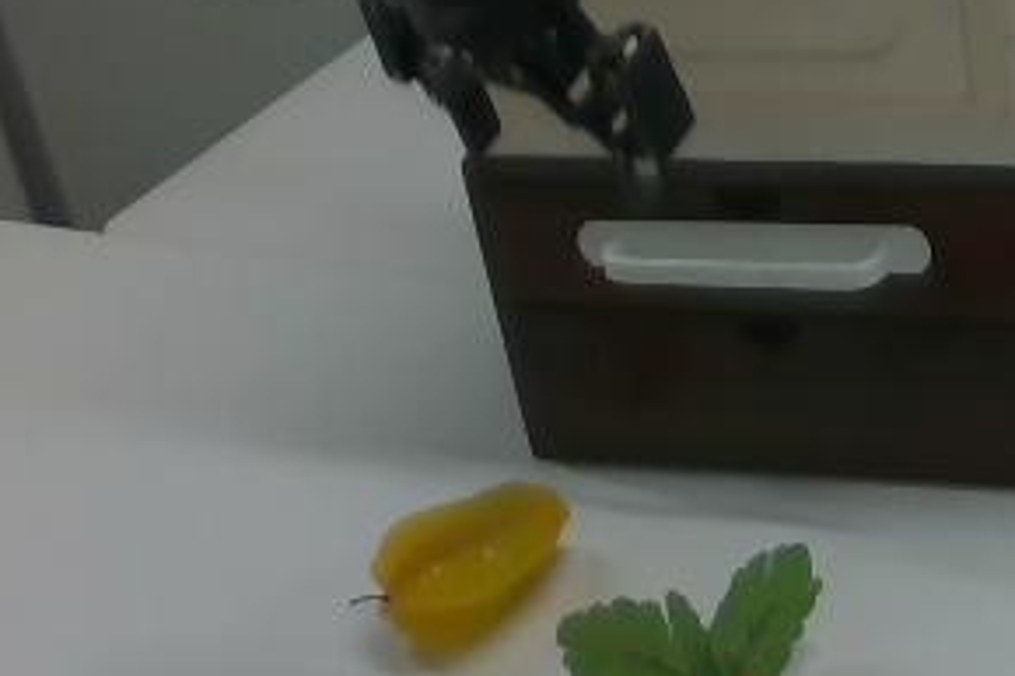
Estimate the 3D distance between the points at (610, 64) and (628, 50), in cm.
1.0
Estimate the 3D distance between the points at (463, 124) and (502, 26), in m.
0.126
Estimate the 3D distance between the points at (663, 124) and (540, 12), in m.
0.079
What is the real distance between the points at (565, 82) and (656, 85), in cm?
4.1
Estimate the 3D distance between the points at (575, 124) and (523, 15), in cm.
6.8
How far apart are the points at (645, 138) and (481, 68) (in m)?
0.084
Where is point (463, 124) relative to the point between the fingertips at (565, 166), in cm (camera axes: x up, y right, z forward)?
1.9, -4.6, -0.6
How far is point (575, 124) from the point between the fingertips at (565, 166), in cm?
7.2
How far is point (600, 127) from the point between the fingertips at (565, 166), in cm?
7.2
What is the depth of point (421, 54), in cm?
96.9
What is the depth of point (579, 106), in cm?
91.2
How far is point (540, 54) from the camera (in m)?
0.897
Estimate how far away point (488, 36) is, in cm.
86.6
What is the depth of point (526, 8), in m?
0.861
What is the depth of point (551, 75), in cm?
90.6
